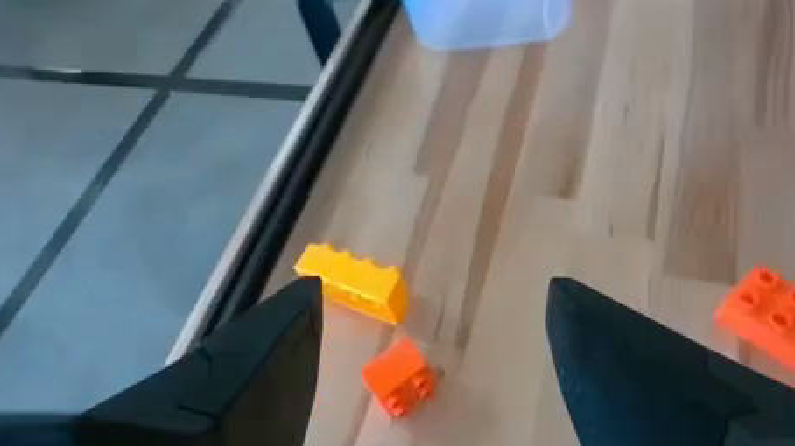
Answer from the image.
Query: If you're looking at the black frame rail located at (x=274, y=221) in the image and want to look at the small orange block located at (x=398, y=378) next, which way do you shift your gaze, left or right?
A. left B. right
Result: B
Query: Seen from the camera, which direction should I sweep my arm to get from the small orange block located at (x=398, y=378) over to the black frame rail located at (x=274, y=221): left or right?
A. left B. right
Result: A
